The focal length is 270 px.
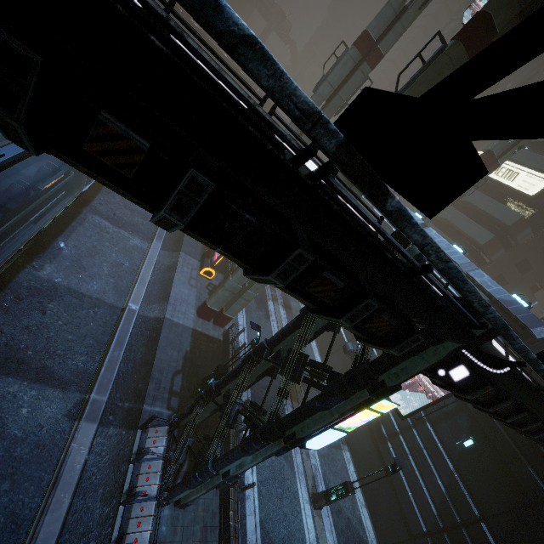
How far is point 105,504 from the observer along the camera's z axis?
9.28 m

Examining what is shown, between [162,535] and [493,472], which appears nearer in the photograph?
[162,535]

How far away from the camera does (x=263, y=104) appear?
5.04 m

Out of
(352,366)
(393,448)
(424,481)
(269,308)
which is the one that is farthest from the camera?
(269,308)

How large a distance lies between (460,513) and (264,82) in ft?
65.3

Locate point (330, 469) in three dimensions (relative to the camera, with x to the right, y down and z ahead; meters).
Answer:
(3.56, 12.07, 16.61)

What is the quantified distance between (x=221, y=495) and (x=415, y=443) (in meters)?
11.7

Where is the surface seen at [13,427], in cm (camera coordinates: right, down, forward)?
(-895, 539, 941)

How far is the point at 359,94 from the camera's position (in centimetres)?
158

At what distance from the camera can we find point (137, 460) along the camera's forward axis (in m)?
9.88

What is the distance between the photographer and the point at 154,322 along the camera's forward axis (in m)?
15.6

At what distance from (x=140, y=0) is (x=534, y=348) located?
21.8m

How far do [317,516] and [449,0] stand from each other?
103m

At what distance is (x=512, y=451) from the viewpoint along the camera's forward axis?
42.8 feet

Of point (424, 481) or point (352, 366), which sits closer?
point (352, 366)

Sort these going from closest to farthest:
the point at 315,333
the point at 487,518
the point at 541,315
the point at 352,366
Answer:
the point at 352,366, the point at 315,333, the point at 487,518, the point at 541,315

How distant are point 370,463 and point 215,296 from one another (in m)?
14.8

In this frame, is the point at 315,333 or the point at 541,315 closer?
the point at 315,333

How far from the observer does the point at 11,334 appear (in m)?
11.1

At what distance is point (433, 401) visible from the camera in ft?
52.7

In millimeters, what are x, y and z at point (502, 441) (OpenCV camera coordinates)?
(11394, 8373, 13430)

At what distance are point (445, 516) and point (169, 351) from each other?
1634 cm

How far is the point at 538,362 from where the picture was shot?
3.47 meters
